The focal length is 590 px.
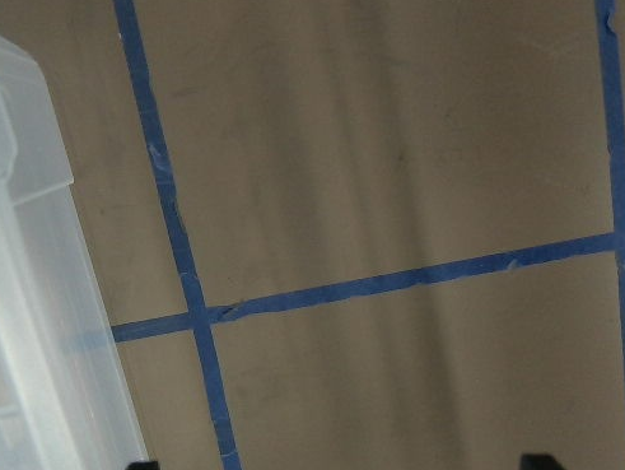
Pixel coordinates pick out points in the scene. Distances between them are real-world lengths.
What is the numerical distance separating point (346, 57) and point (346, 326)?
14.2 centimetres

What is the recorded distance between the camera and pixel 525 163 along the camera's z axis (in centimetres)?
31.7

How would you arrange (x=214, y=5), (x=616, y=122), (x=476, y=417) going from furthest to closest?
(x=476, y=417), (x=616, y=122), (x=214, y=5)

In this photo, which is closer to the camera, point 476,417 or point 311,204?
point 311,204

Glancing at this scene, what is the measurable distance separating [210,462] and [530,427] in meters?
0.19

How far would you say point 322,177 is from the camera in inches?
12.28

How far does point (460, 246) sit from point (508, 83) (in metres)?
0.09

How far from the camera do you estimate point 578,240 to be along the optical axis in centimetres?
32.6

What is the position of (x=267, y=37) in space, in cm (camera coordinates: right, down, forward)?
(-2.2, -9.8, 29.8)

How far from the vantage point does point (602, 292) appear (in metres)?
0.33

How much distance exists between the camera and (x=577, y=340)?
337 mm

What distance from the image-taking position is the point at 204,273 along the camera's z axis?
31.7 centimetres

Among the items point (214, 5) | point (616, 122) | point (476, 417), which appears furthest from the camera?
point (476, 417)

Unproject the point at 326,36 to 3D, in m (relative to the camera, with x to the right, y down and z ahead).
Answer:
(0.007, -0.099, 0.299)

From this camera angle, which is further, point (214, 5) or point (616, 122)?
point (616, 122)

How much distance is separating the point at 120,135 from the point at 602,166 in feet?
0.83

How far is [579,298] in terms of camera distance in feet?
1.09

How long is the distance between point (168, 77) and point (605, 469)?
1.097 ft

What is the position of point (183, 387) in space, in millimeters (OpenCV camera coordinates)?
(-72, 86, 329)

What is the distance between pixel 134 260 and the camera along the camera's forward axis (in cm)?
31.4

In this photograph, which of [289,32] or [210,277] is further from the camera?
[210,277]

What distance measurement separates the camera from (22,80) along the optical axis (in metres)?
0.29

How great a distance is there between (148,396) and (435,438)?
0.550 ft
